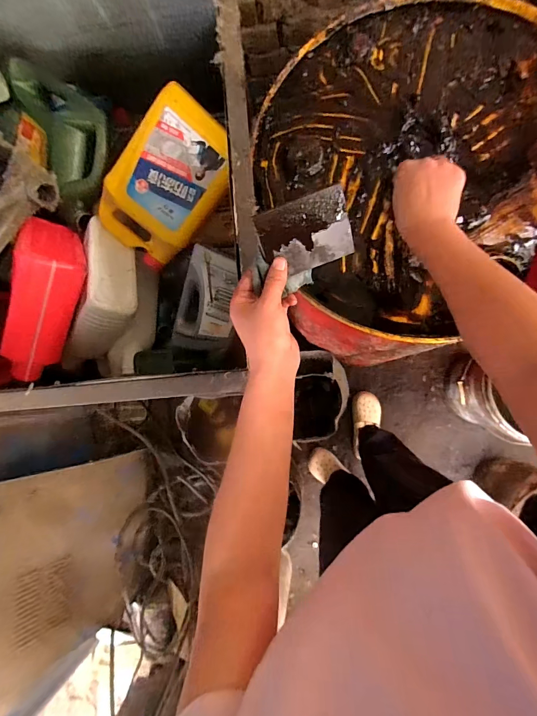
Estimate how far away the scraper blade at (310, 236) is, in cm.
37.6
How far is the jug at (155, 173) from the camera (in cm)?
69.4
